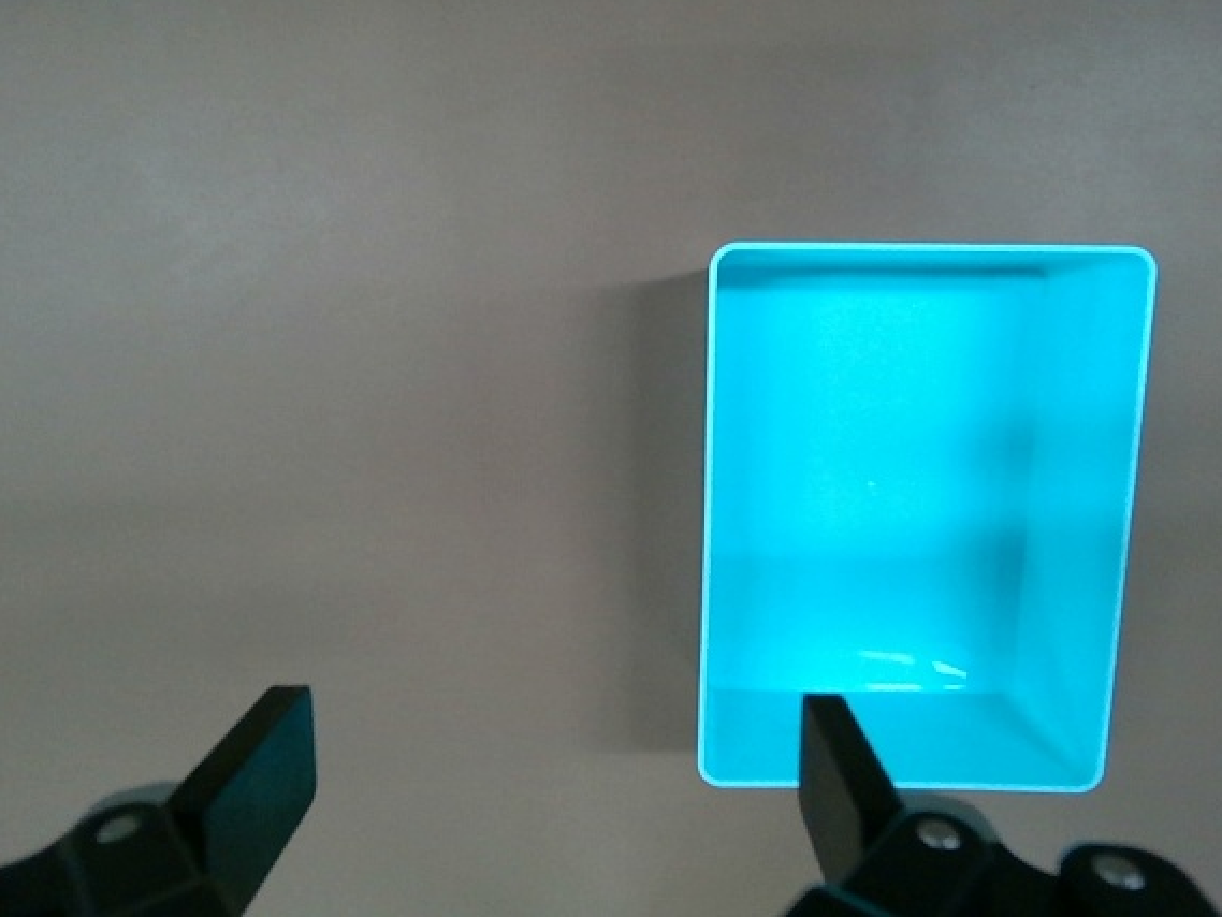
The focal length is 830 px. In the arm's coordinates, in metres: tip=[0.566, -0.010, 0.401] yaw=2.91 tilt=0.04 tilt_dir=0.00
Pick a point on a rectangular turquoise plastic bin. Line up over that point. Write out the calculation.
Rectangular turquoise plastic bin: at (926, 406)
Going straight down, the gripper lands at: (622, 418)
Error right in the image ≈ 0.204 m
Error up in the image ≈ 0.007 m
Image right, in the arm's axes = (cos(yaw), sin(yaw)) = (cos(2.91), sin(2.91)) = (-0.973, 0.230)
Image up, in the arm's axes = (-sin(yaw), cos(yaw)) = (-0.230, -0.973)
Move = error right × image right + error up × image up = 0.204 × (-0.973, 0.230) + 0.007 × (-0.230, -0.973) = (-0.200, 0.040) m
New position = tip + move = (0.566, -0.010) + (-0.200, 0.040) = (0.366, 0.030) m
Length of the move = √((-0.200)² + 0.040²) = 0.204 m
Already lined up (within 0.02 m)? 0.204 ≥ 0.02, so no
